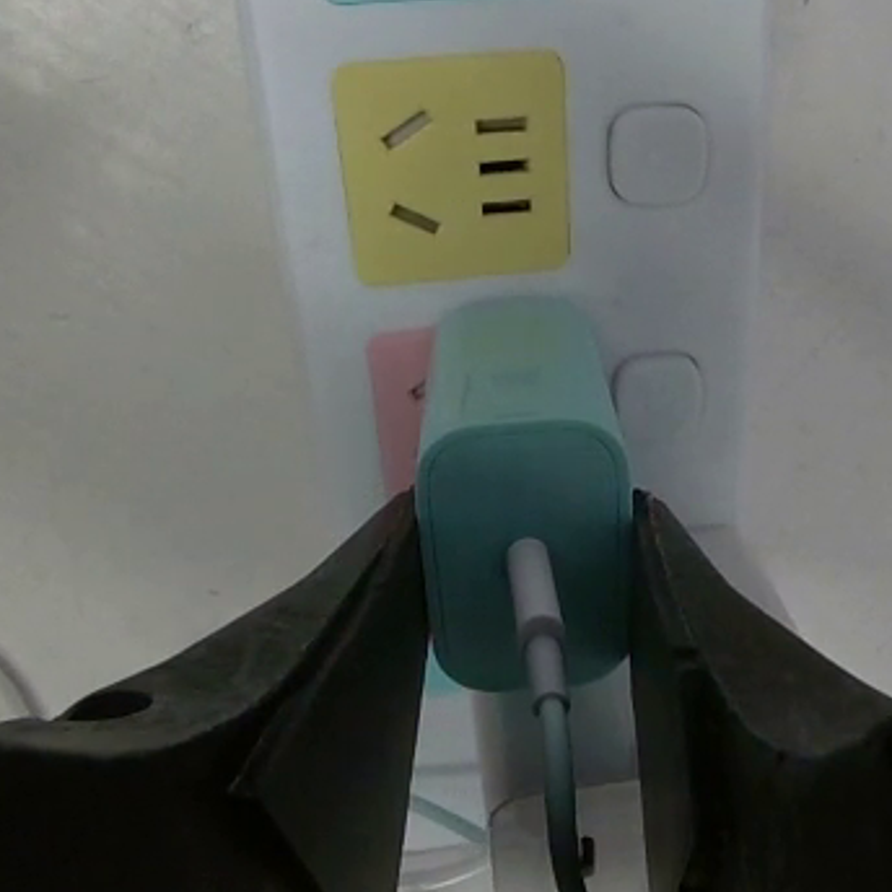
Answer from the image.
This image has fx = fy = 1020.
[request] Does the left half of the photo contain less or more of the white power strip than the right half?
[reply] less
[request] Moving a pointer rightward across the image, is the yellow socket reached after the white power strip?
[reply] no
